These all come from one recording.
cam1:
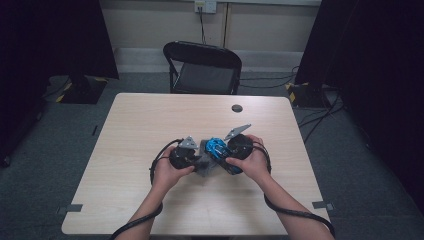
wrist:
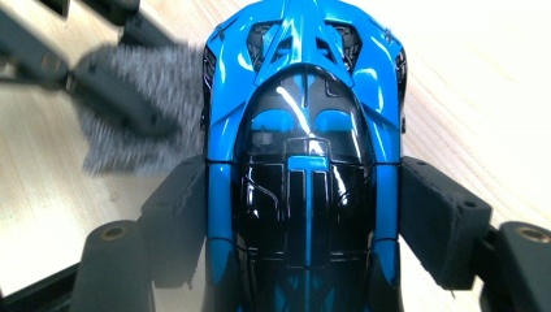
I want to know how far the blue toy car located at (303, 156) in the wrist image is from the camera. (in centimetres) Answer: 7.5 cm.
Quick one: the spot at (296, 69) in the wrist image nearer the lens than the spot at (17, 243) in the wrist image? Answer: Yes.
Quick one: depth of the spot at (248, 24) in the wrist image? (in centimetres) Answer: 8.4 cm.
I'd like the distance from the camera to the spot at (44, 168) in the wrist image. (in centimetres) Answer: 17.4 cm.
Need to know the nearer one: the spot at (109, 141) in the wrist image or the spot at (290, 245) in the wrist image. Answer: The spot at (290, 245) in the wrist image.
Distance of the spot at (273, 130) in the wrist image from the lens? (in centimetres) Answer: 7.9 cm.
